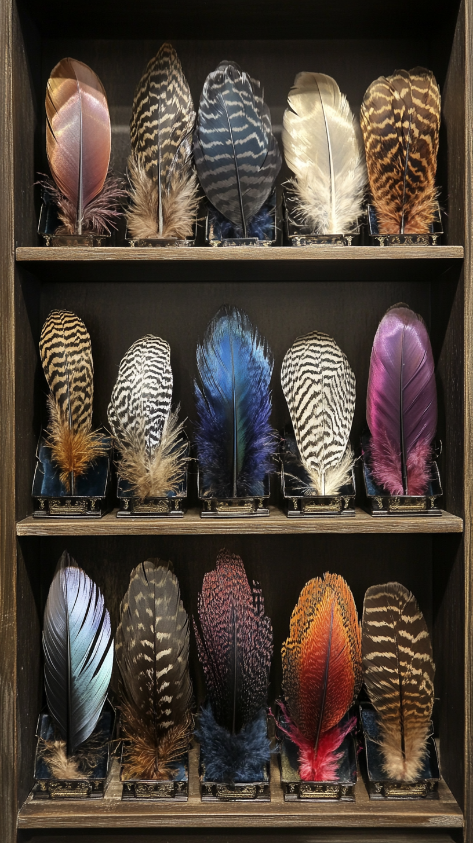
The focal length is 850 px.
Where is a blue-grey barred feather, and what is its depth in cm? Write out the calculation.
Location: (75, 652)
Opposite edges: (65, 551), (73, 750)
Span in pixels = √((73 - 65)² + (750 - 551)²) = 199 px
True span ≈ 15.8 cm
Distance = focal length × true span / span in pixels = 850 × 15.8 / 199 = 67.5 cm
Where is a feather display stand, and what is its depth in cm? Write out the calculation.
Location: (233, 684)
Opposite edges: (230, 554), (236, 798)
Span in pixels = √((236 - 230)² + (798 - 554)²) = 244 px
True span ≈ 19.1 cm
Distance = focal length × true span / span in pixels = 850 × 19.1 / 244 = 66.5 cm
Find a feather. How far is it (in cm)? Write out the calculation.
Location: (153, 672)
Opposite edges: (152, 559), (155, 778)
Span in pixels = √((155 - 152)² + (778 - 559)²) = 219 px
True span ≈ 17.2 cm
Distance = focal length × true span / span in pixels = 850 × 17.2 / 219 = 66.8 cm
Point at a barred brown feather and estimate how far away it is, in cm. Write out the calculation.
Location: (162, 151)
Opposite edges: (160, 236), (164, 44)
Span in pixels = √((164 - 160)² + (236 - 44)²) = 192 px
True span ≈ 15.3 cm
Distance = focal length × true span / span in pixels = 850 × 15.3 / 192 = 67.7 cm
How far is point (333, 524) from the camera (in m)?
0.653
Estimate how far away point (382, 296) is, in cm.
75.0
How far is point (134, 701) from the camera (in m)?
0.665
